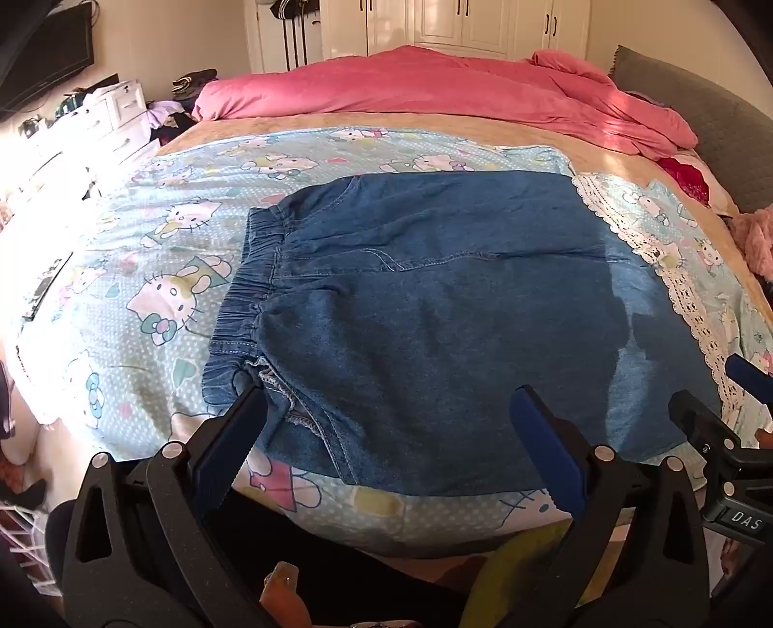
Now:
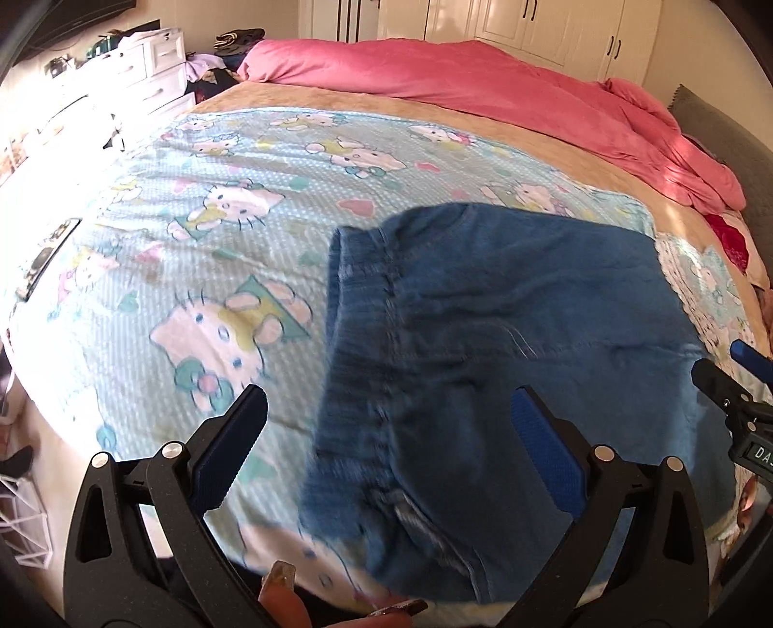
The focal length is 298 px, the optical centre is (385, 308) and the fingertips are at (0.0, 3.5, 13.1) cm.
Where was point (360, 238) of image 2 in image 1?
[263, 214]
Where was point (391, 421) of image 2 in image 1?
[262, 313]
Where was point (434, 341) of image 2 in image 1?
[306, 266]
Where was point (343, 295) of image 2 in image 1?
[250, 252]
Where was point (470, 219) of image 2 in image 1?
[355, 186]
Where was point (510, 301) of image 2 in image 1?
[379, 234]
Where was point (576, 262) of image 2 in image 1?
[462, 201]
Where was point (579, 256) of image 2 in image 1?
[467, 196]
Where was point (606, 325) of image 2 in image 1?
[486, 240]
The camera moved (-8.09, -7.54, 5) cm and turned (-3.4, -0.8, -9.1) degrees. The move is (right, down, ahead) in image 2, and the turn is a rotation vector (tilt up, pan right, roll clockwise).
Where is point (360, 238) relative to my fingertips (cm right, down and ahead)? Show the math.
Match in image 1: (263, 214)
Lens distortion: too large to triangulate
Estimated depth ≈ 21.1 cm
Right of the camera = (x - centre x) * depth / focal length = (360 - 385) * 21.1 / 298 = -1.8 cm
Down from the camera = (y - centre y) * depth / focal length = (238 - 308) * 21.1 / 298 = -5.0 cm
Offset = (right, down, depth) - fingertips = (-1.8, -5.0, 21.1) - (0.0, 3.5, 13.1) = (-1.8, -8.5, 8.0) cm
Would the fingertips close on that exact spot? no
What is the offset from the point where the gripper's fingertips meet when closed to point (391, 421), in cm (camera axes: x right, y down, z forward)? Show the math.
Match in image 1: (262, 313)
Lens distortion: small
With the camera's turn undone = (262, 313) rotated by (3.4, 0.8, 9.1) degrees = (269, 276)
Parallax in y = 276 - 421 = -145 px
Pixels from centre = 276 - 308 = -32 px
Depth = (focal length * move down - pixels from centre * move ahead) / parallax = (298 * (-7.54) - (-32) * 5) / (-145) = (-2246.92 - (-160)) / (-145) = -2086.92 / (-145) = 14.4 cm
Right of the camera ≈ 0.3 cm
Down from the camera ≈ 5.7 cm
Offset = (right, down, depth) - fingertips = (0.3, 5.7, 14.4) - (0.0, 3.5, 13.1) = (0.3, 2.2, 1.3) cm
Would the fingertips close on that exact spot? no
